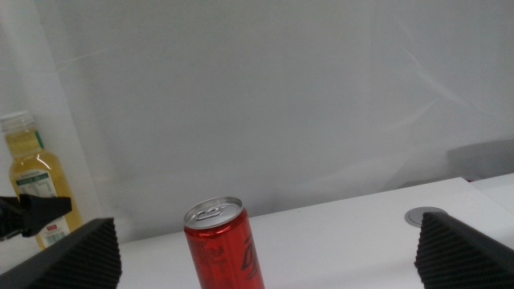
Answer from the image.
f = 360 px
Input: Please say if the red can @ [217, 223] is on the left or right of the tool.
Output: left
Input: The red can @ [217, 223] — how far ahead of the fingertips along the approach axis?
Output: 15.6 centimetres
